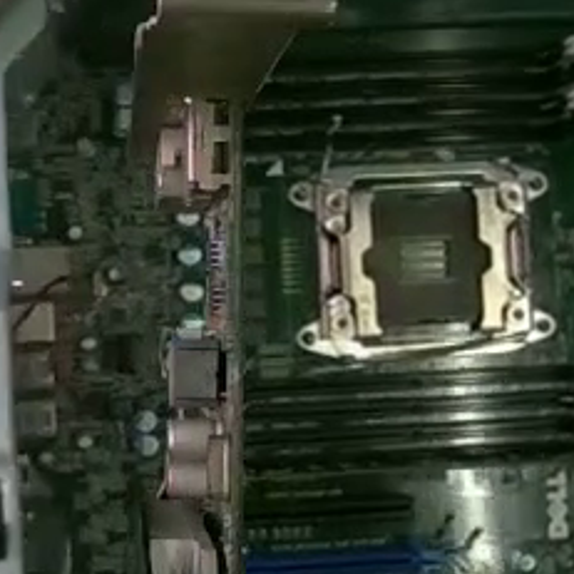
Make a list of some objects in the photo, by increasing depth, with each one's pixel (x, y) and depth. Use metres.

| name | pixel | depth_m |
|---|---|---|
| metal CPU socket | [423, 257] | 0.380 |
| black memory slot | [386, 127] | 0.380 |

